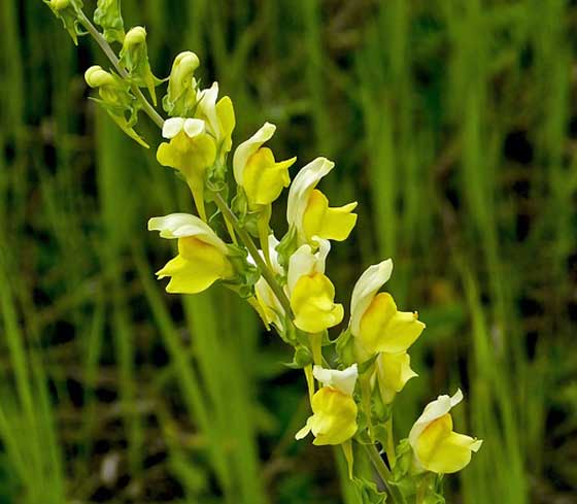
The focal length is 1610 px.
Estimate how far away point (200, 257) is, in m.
0.395
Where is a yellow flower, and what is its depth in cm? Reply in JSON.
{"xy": [189, 154], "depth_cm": 38.9}
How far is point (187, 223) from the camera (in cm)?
40.3
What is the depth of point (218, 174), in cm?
39.3
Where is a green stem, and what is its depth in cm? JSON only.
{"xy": [217, 196], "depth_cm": 39.2}
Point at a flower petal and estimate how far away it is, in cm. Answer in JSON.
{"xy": [305, 191], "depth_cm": 41.0}
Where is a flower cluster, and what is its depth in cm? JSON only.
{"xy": [303, 283], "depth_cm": 38.3}
